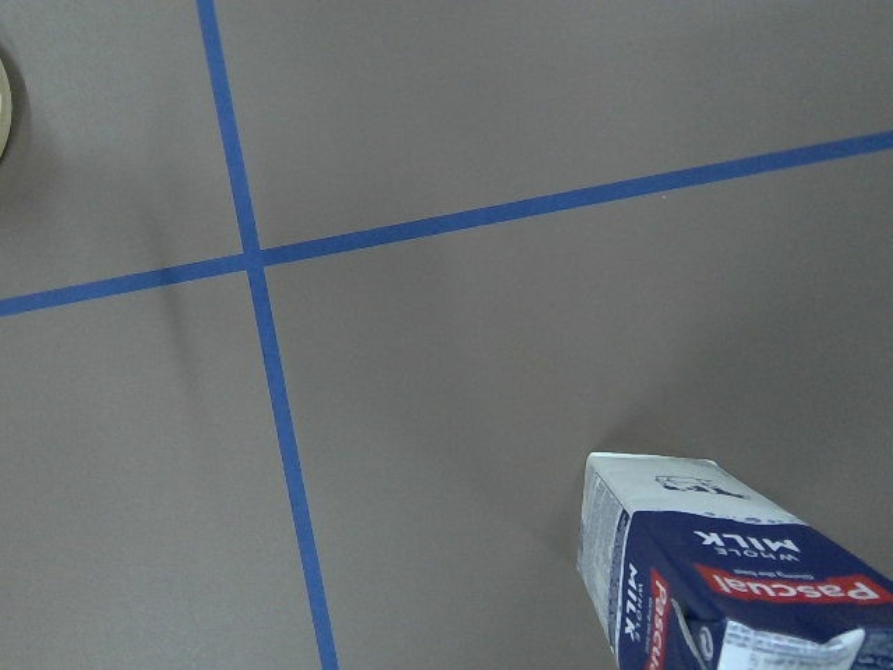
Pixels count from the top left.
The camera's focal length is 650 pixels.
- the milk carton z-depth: 9 inches
